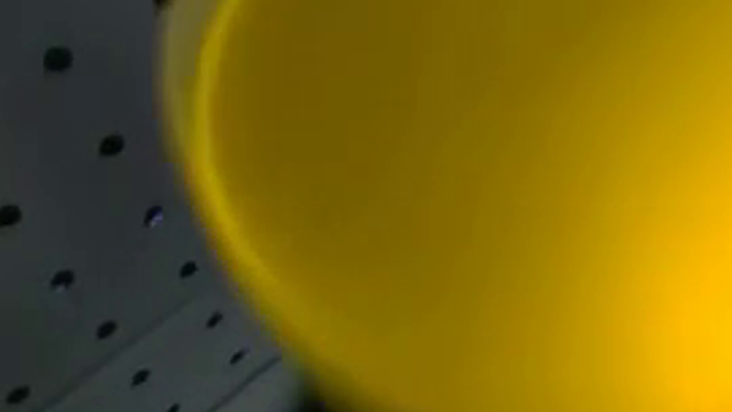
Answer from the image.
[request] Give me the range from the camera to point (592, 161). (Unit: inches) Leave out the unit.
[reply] 2.4
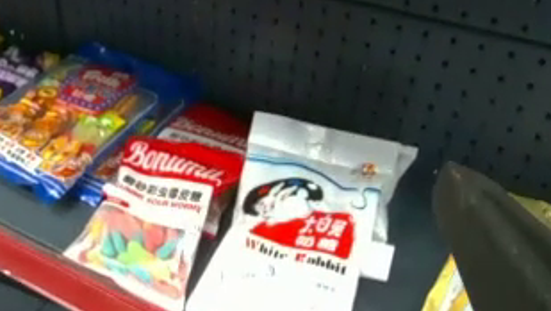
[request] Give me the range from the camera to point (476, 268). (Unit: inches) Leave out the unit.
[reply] 4.8
